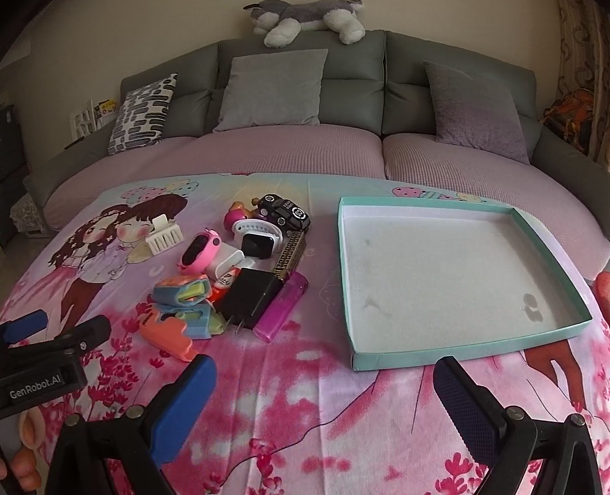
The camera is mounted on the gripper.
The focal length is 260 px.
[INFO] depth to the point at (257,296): 22.7 centimetres
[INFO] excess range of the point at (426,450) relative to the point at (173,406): 5.9 centimetres
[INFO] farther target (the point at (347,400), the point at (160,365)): the point at (160,365)
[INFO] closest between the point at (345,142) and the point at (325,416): the point at (325,416)
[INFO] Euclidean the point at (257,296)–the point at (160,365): 11.5 centimetres
